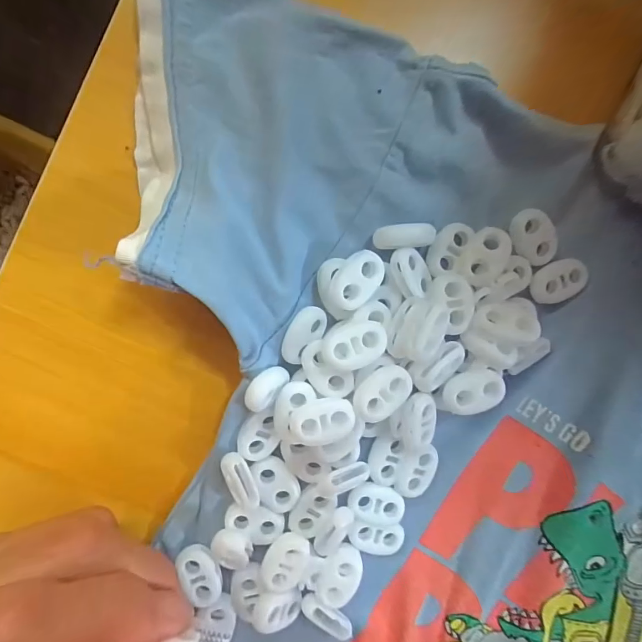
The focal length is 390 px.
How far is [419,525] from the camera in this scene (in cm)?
15.9

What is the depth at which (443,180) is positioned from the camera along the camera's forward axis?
0.484 feet

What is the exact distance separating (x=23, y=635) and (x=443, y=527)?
13.9 centimetres

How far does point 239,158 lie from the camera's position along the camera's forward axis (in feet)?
0.436

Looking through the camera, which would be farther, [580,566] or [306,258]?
[580,566]

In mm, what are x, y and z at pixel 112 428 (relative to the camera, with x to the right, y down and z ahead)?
(-80, 41, 150)

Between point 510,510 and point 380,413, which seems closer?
point 380,413

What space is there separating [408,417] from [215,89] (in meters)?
0.134

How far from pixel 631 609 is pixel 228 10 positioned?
0.948ft

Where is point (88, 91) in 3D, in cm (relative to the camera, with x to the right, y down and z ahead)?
(-8.1, -8.0, 13.6)

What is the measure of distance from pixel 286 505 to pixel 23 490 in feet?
0.324

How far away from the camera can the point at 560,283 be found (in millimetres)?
152

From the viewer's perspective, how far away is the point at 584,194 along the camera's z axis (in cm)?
15.7

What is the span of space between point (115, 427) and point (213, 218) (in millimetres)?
90

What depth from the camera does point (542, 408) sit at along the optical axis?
16.1 cm

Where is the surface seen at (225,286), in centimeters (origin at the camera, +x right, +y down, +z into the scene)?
(-3.0, -1.1, 12.3)

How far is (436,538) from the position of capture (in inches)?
6.36

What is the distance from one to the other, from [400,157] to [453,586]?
6.87 inches

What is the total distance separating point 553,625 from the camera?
0.170 m

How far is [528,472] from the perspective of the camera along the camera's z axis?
0.162 metres
